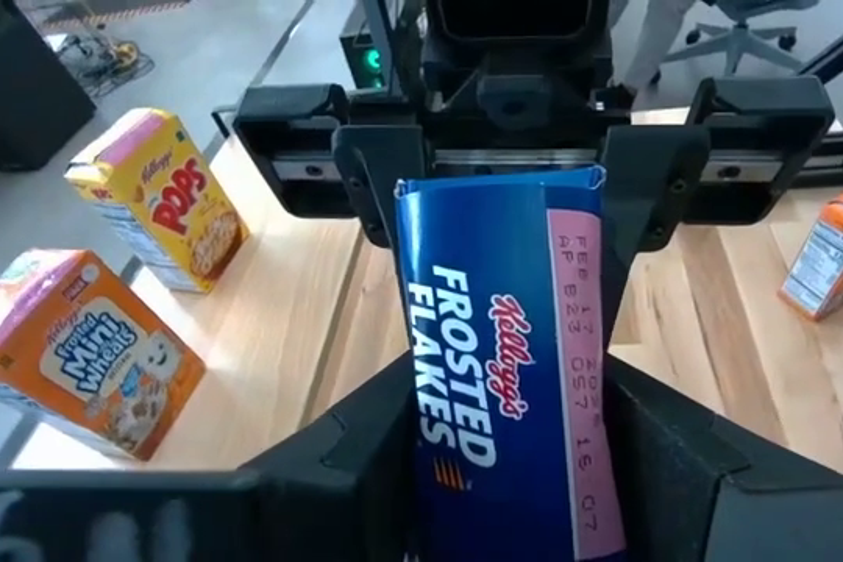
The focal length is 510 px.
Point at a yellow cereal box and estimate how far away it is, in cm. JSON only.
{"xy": [141, 174], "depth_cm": 34.2}
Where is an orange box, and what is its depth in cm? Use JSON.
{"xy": [75, 356], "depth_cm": 26.9}
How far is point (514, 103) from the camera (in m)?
0.15
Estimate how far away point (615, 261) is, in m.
0.14
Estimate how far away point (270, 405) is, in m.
0.33
